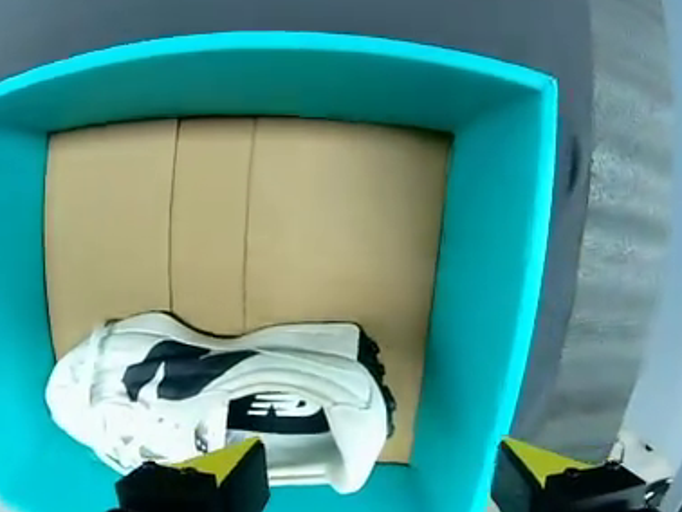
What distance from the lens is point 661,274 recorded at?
29.5cm

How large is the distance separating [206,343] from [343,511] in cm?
16.4

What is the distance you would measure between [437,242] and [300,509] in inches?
9.11

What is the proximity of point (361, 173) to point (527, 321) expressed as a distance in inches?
6.51

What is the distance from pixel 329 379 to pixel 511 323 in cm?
11.0

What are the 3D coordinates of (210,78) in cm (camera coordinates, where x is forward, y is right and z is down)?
(17.5, -6.9, -9.3)

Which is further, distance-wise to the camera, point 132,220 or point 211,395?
point 132,220

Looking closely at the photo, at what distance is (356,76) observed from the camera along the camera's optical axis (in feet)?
0.55

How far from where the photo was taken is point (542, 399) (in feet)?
1.00

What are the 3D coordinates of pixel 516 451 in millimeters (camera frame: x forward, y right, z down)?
(85, 47, 52)

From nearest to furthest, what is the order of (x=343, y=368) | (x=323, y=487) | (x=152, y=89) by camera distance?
1. (x=152, y=89)
2. (x=343, y=368)
3. (x=323, y=487)

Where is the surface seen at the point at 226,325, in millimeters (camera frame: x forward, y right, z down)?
(287, -91, 53)

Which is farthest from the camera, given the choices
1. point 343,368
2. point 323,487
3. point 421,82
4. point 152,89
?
point 323,487

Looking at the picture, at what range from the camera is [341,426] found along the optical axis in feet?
0.60

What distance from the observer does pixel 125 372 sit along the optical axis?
0.748 ft

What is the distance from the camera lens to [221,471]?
0.262 ft

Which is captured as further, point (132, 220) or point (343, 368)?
point (132, 220)

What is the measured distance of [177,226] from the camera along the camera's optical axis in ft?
0.91

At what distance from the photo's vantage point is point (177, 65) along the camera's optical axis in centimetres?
15.1

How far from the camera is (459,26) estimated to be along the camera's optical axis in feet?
0.86

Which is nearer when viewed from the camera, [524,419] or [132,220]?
[132,220]

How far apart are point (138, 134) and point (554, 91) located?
0.945 ft

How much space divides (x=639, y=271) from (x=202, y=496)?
0.40 m
